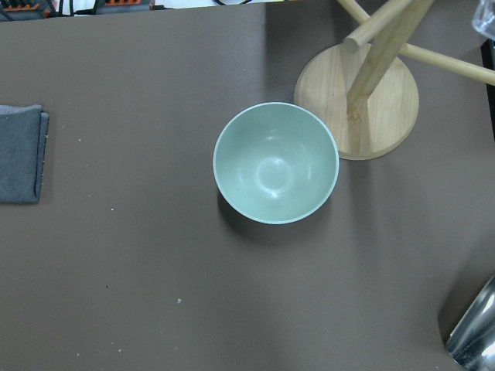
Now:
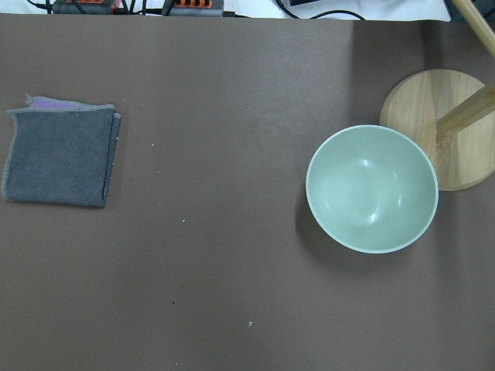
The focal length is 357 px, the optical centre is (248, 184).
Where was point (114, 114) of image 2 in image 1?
[42, 114]
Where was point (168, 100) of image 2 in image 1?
[93, 96]
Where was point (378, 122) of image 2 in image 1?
[292, 100]
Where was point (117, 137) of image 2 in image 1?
[46, 135]
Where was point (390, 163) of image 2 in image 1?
[300, 137]
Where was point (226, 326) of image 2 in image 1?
[156, 304]
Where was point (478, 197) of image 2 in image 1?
[391, 163]
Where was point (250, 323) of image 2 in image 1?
[179, 300]
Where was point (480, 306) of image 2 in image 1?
[397, 267]
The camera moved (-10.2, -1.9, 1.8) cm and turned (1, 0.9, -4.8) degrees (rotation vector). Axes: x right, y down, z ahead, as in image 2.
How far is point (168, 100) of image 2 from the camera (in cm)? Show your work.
In image 1: (93, 96)
Lens distortion: small
With the camera's turn undone = (93, 96) rotated by (-1, -0.9, 4.8) degrees = (95, 89)
Disparity in x = 95 - 168 = -73 px
Pixels from centre = 95 - 248 = -153 px
Depth = (focal length × move right - pixels from centre × move ahead) / disparity = (357 × (-10.2) - (-153) × 1.8) / (-73) = (-3641.4 - (-275.4)) / (-73) = -3366 / (-73) = 46.1 cm
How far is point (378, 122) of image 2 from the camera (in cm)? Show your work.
In image 1: (292, 100)
Lens distortion: small
With the camera's turn undone = (292, 100) rotated by (-1, -0.9, 4.8) degrees = (293, 110)
Disparity in x = 293 - 378 = -85 px
Pixels from centre = 293 - 248 = 45 px
Depth = (focal length × move right - pixels from centre × move ahead) / disparity = (357 × (-10.2) - 45 × 1.8) / (-85) = (-3641.4 - 81) / (-85) = -3722.4 / (-85) = 43.8 cm
